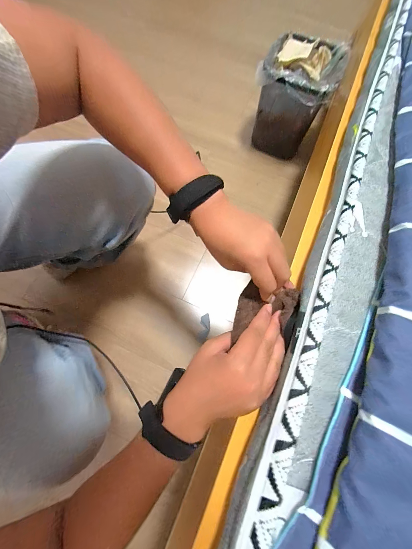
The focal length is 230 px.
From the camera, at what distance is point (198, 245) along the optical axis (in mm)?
743

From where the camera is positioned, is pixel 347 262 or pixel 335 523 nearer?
pixel 335 523

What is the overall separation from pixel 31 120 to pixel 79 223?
19.5 centimetres

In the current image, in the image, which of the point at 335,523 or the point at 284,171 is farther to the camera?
the point at 284,171

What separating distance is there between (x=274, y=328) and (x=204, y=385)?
10.3cm

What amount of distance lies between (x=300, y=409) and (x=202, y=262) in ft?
1.842

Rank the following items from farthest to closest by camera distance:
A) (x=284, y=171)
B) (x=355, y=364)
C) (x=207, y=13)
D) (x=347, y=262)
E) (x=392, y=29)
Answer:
(x=207, y=13) > (x=284, y=171) > (x=392, y=29) > (x=347, y=262) > (x=355, y=364)

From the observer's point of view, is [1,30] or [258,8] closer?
[1,30]

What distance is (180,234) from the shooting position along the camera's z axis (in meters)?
0.746

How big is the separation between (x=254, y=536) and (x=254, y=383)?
4.37 inches

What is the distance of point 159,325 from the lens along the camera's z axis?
2.253 feet

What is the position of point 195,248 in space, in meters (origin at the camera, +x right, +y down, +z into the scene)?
(-0.034, -0.084, 0.743)

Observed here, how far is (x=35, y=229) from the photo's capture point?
0.361 metres

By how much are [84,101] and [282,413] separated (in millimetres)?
360

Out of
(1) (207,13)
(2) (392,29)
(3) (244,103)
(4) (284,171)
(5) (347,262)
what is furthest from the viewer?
(1) (207,13)

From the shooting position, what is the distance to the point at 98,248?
43.0 centimetres

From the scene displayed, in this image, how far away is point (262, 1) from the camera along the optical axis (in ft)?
3.566

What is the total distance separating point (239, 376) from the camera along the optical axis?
0.225m

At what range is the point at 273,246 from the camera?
0.792 feet

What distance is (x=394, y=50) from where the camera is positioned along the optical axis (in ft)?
1.236

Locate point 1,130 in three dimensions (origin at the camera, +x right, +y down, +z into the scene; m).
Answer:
(-0.170, -0.120, 0.188)

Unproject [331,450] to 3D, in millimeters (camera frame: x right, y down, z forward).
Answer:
(111, 155, 199)

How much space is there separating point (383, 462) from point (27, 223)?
504 mm
